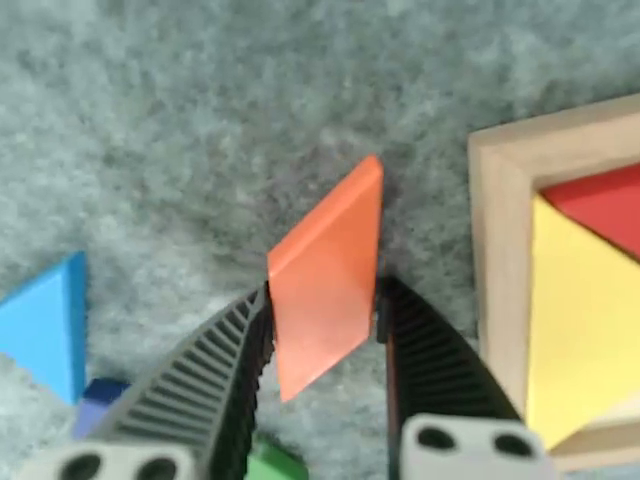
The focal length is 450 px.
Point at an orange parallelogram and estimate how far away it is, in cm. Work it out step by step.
Location: (326, 280)
Endpoints: (268, 273), (375, 282)
Size in the image = sqrt((375 - 268)^2 + (282 - 273)^2) = 107 px
True size ≈ 2.5 cm
Distance = focal length * true size / size in the image = 450 * 2.5 / 107 = 10.5 cm
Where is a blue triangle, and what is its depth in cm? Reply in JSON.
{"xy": [44, 325], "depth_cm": 11.2}
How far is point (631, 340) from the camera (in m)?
0.103
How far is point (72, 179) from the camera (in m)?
0.097
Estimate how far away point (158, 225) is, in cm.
10.3
